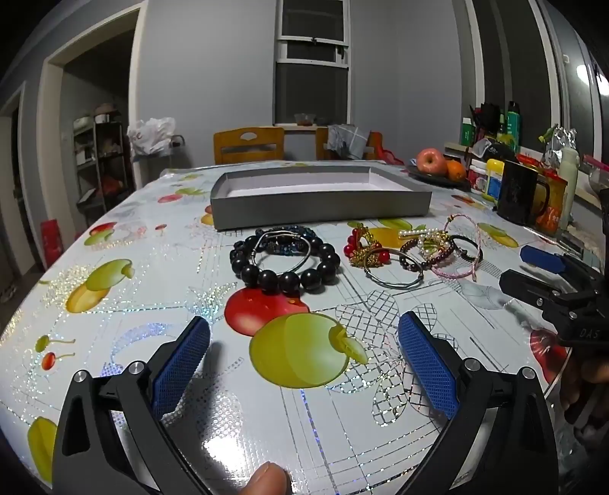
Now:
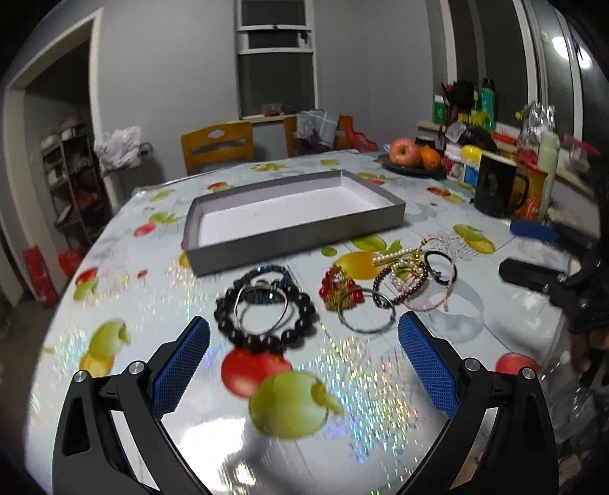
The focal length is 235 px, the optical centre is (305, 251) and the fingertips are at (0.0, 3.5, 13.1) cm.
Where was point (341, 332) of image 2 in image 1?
[366, 285]
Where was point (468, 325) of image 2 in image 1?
[497, 296]
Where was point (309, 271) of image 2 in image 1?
[334, 235]
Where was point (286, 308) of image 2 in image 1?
[308, 257]
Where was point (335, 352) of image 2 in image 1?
[360, 300]
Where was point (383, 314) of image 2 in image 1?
[410, 275]
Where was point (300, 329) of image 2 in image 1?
[321, 274]
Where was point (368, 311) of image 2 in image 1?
[394, 271]
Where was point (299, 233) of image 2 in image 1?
[327, 204]
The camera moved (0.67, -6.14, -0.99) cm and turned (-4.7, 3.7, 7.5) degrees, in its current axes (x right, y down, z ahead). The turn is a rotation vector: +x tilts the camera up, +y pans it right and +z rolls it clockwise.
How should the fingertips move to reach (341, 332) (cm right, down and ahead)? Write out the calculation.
Same point in image 1: (366, 285)
Lens distortion: small
Corrected for the turn = (366, 285) rotated by (4.7, -3.7, -7.5) degrees = (352, 258)
Parallax in y = 258 - 332 = -74 px
Pixels from centre = 258 - 251 = 7 px
Depth = (focal length × move down - pixels from centre × move ahead) / parallax = (235 × (-6.14) - 7 × (-0.99)) / (-74) = (-1442.9 - (-6.93)) / (-74) = -1435.97 / (-74) = 19.4 cm
Right of the camera ≈ 3.1 cm
Down from the camera ≈ 7.0 cm
From the fingertips = (right, down, depth) - fingertips = (3.1, 7.0, 19.4) - (0.0, 3.5, 13.1) = (3.1, 3.5, 6.3) cm
Between the fingers? no
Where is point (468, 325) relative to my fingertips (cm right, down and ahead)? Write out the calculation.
Same point in image 1: (497, 296)
Lens distortion: too large to triangulate
Estimated depth ≈ 16.2 cm
Right of the camera ≈ 14.3 cm
Down from the camera ≈ 6.4 cm
From the fingertips = (right, down, depth) - fingertips = (14.3, 6.4, 16.2) - (0.0, 3.5, 13.1) = (14.3, 2.9, 3.1) cm
Between the fingers? no
